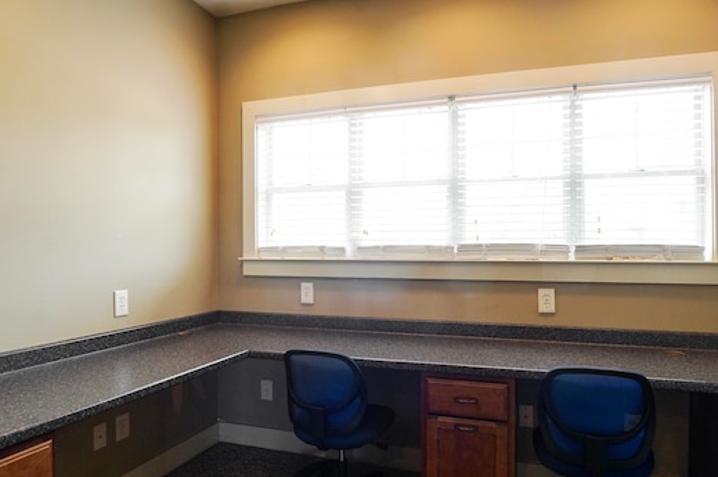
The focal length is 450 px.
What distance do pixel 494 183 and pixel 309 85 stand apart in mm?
1298

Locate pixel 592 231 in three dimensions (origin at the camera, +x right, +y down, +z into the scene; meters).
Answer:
(1.21, -0.03, 2.28)

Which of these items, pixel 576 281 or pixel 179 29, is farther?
pixel 179 29

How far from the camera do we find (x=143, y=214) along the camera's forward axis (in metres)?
2.44

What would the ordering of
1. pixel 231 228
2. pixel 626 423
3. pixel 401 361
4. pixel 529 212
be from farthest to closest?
1. pixel 231 228
2. pixel 529 212
3. pixel 401 361
4. pixel 626 423

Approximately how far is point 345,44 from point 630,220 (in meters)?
1.89

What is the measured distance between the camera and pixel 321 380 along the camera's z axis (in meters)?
2.01

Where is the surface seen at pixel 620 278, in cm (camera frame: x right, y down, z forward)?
(132, 20, 222)

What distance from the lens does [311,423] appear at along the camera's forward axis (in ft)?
6.74

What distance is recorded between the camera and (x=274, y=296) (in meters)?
2.88

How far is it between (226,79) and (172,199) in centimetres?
95

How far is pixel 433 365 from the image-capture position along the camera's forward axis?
1.94m

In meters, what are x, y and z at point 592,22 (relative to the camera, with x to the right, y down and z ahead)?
(1.20, -1.11, 2.31)

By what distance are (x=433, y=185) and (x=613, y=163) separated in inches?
36.3

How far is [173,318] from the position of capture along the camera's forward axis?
2.63m

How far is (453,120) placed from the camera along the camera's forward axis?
253 centimetres

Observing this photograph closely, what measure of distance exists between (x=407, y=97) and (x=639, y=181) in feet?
4.28

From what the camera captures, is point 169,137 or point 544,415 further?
point 169,137

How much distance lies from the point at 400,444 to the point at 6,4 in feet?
9.17

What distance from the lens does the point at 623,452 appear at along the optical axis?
169 centimetres

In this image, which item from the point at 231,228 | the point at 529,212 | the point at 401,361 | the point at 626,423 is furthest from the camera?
the point at 231,228

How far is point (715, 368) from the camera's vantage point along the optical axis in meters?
1.78
